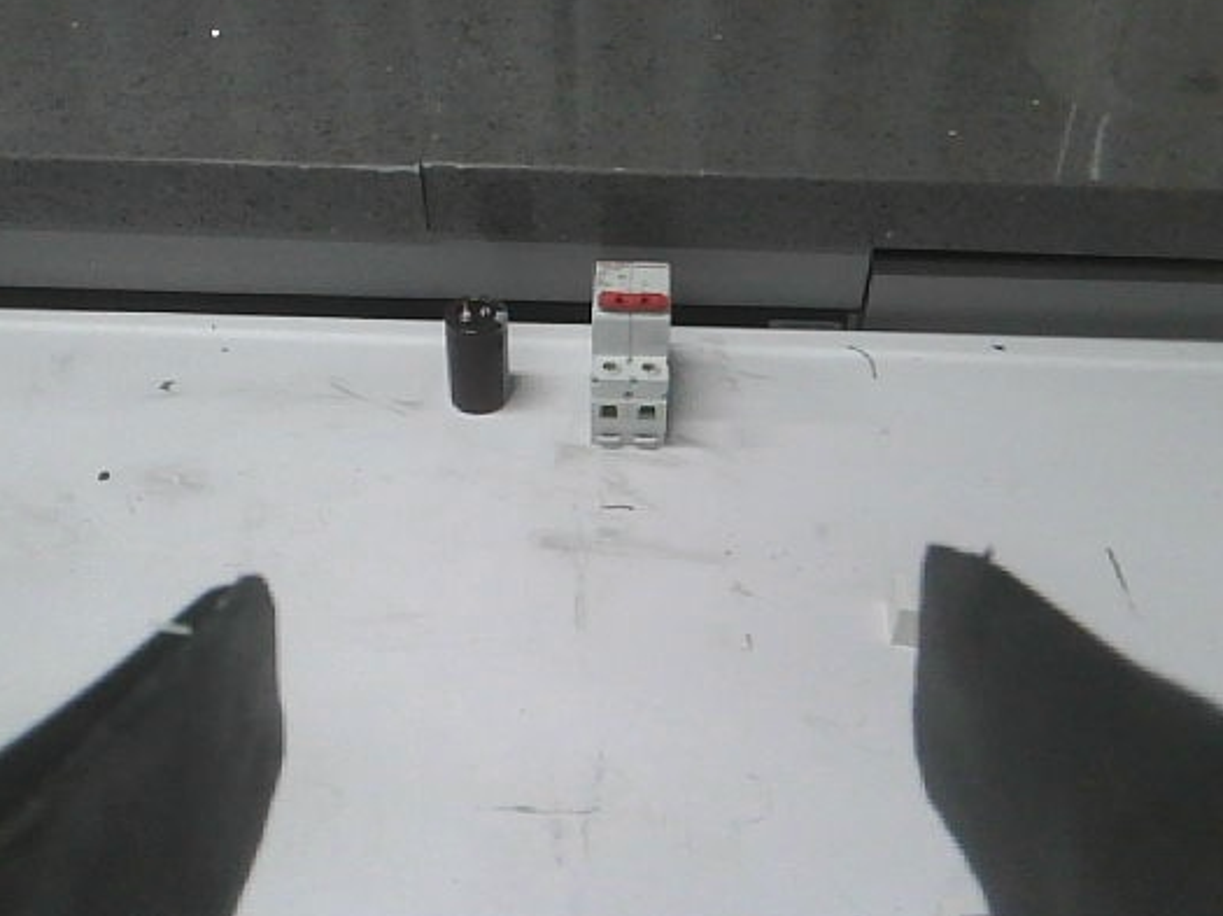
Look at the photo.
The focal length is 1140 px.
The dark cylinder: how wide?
2.7 cm
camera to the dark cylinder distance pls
53.3 cm
